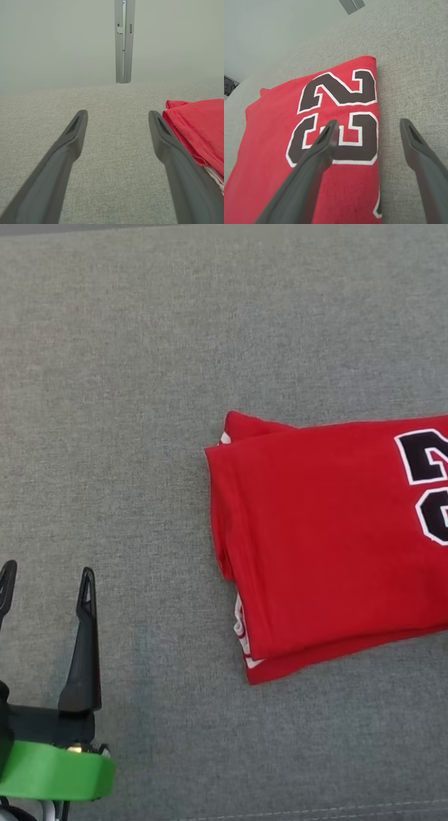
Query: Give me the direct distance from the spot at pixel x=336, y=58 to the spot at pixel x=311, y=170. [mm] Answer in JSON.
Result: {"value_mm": 194}
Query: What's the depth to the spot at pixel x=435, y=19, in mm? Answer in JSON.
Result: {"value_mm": 149}
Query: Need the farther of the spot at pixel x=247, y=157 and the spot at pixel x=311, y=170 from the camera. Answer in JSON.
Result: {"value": "spot at pixel x=247, y=157"}
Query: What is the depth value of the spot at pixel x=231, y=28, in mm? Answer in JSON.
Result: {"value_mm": 792}
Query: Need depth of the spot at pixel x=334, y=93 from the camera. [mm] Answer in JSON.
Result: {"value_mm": 143}
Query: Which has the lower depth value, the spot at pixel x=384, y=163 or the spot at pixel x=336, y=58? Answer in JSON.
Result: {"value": "spot at pixel x=384, y=163"}
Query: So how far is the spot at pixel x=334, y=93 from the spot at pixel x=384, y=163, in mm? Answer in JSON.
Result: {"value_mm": 75}
